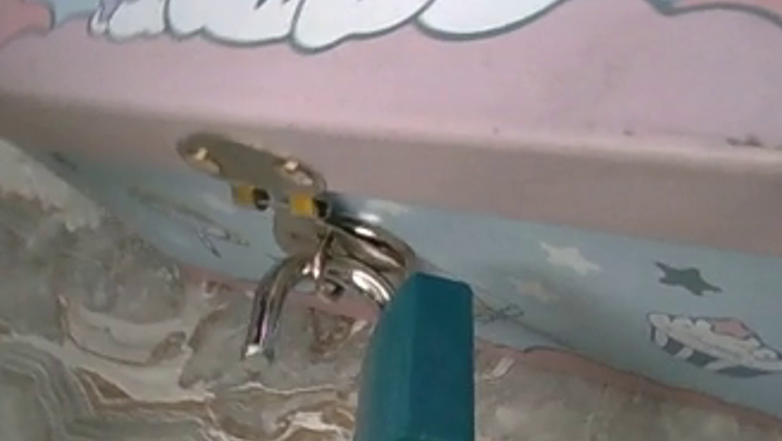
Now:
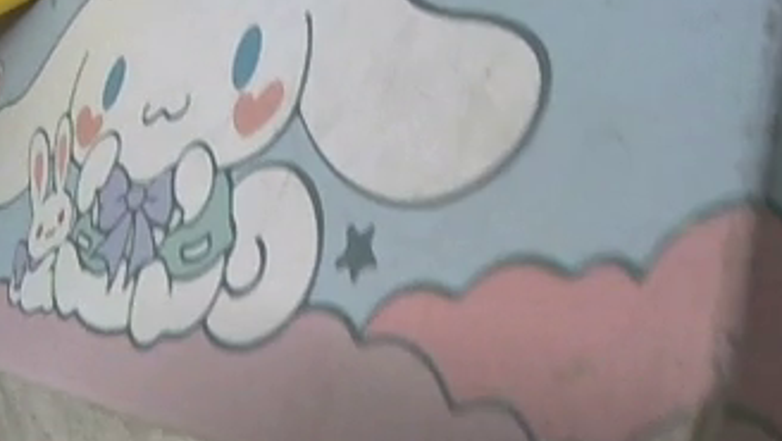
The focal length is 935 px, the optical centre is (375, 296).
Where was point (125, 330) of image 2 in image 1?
moved
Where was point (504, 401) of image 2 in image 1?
moved
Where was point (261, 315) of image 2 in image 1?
moved
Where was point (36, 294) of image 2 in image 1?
moved
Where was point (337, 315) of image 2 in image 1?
moved
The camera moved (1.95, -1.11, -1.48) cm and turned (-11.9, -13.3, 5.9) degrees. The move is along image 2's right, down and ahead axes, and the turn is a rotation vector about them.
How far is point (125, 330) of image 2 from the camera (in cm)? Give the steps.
In image 1: it moved, so can't triangulate
Depth by eye ≈ 12.0 cm
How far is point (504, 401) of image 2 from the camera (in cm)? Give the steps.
In image 1: it moved, so can't triangulate
Depth by eye ≈ 7.2 cm
